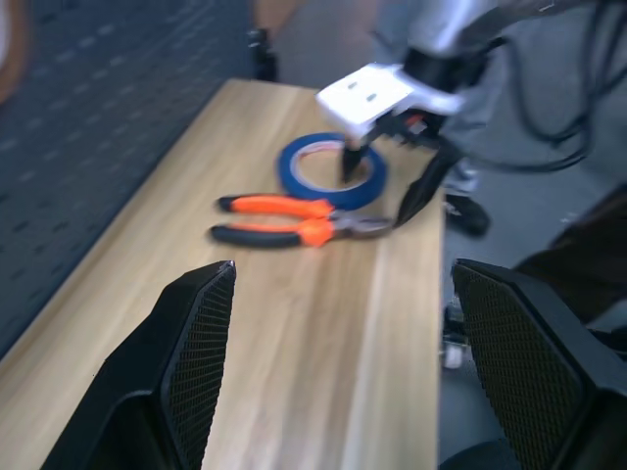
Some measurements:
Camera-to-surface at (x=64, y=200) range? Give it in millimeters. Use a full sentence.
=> Relative to the camera, the surface at (x=64, y=200) sits at a depth of 294 mm.
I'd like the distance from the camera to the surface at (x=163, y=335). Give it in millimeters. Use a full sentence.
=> The distance from the camera to the surface at (x=163, y=335) is 67 mm.
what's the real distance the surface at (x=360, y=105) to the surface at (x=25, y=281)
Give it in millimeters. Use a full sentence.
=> A straight line from the surface at (x=360, y=105) to the surface at (x=25, y=281) would be 273 mm long.
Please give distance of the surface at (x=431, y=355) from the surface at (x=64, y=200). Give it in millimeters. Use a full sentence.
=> The Euclidean distance from the surface at (x=431, y=355) to the surface at (x=64, y=200) measures 298 mm.
